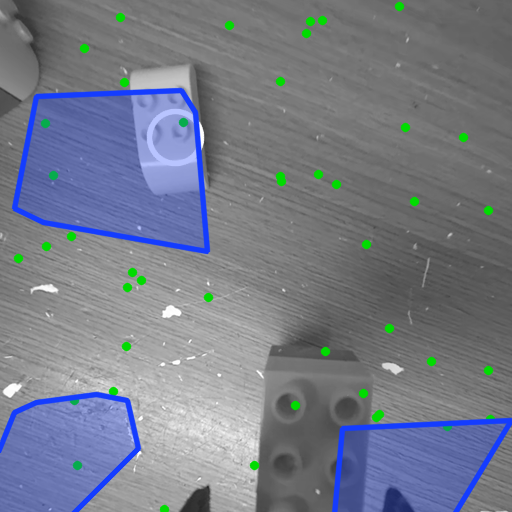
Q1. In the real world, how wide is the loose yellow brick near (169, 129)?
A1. Maybe 3.3 cm.

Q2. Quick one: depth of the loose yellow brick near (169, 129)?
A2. Looks like 18.7 cm.

